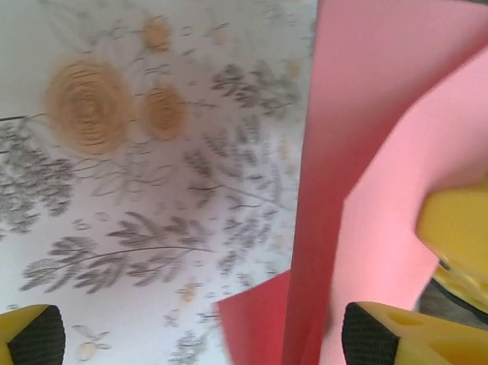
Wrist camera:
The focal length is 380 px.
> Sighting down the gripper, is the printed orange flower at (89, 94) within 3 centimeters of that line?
No
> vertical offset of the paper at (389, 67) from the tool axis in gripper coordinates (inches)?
Shift 2.2 inches up.
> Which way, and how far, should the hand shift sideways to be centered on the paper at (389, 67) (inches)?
1.9 inches to the right, approximately.
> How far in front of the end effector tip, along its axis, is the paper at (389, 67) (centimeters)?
About 3.3 centimeters along the axis.
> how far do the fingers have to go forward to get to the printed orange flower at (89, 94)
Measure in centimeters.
Approximately 9.1 centimeters.
